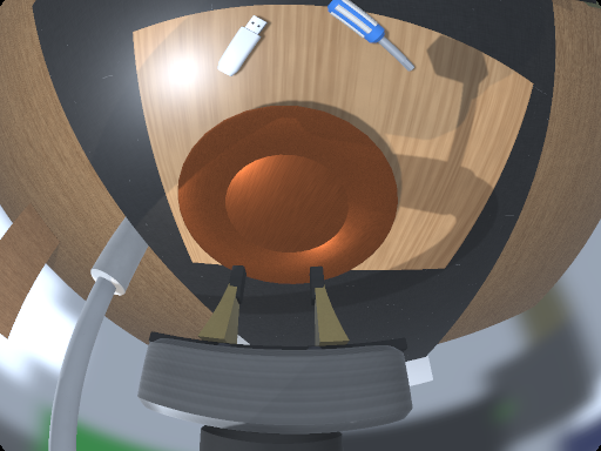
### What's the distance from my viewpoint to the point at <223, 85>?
Approximately 6.3 in.

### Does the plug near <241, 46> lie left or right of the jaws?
Left.

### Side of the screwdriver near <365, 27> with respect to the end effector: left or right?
Right.

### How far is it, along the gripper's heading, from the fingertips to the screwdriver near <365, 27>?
Approximately 4.1 in.

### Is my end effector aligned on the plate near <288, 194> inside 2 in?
Yes.

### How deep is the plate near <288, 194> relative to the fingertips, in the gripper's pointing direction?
Approximately 4.5 in.

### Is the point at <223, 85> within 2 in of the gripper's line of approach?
No.

